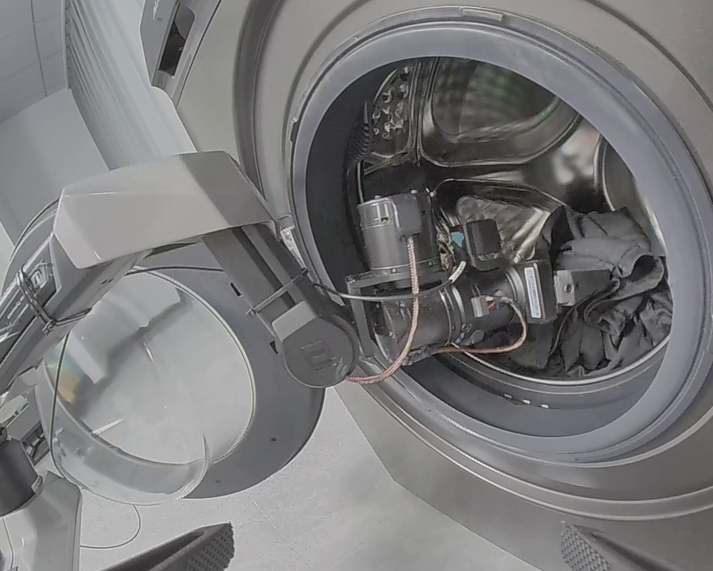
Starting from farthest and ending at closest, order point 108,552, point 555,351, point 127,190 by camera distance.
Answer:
point 108,552 > point 555,351 > point 127,190

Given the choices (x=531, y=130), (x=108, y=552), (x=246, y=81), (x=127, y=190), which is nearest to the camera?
(x=127, y=190)

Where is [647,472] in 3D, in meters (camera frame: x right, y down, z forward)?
(0.193, 0.116, 0.164)

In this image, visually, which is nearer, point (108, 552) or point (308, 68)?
point (308, 68)

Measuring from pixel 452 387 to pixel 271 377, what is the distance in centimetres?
20.5

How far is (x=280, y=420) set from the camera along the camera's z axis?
0.414 m

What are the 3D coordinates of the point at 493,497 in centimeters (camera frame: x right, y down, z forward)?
(15.8, 24.2, 33.9)

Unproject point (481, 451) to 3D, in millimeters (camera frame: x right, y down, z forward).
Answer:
(126, 166, 315)

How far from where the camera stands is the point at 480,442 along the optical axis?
0.310m

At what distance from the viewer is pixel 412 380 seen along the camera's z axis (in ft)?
1.148

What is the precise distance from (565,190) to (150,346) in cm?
50.9

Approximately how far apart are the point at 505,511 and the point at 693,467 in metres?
0.261

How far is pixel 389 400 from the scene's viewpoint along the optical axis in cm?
40.9

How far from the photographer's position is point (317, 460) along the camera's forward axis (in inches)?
31.13

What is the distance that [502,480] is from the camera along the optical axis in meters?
0.304

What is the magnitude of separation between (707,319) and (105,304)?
48.3 centimetres

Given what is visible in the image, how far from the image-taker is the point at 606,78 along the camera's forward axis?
10.3cm

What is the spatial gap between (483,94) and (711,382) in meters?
0.419

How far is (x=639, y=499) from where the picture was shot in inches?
6.92

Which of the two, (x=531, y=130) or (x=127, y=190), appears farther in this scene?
(x=531, y=130)

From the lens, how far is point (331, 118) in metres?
0.234

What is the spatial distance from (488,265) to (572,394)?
0.137m

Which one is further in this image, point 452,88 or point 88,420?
point 452,88
